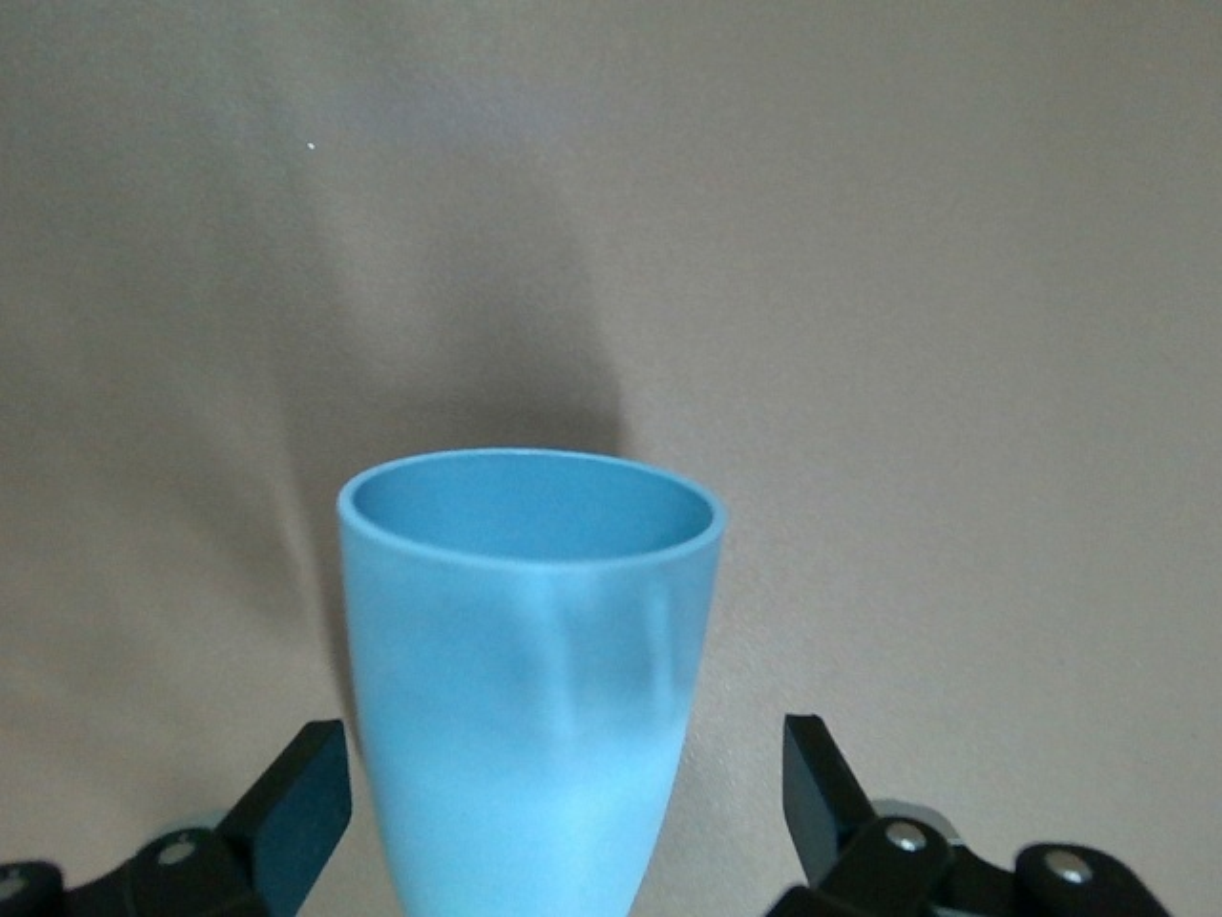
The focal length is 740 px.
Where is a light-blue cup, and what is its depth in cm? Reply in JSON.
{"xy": [527, 587], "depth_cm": 12.2}
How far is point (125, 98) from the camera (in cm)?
15.6
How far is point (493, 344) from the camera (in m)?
0.176
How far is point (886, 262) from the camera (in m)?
0.193
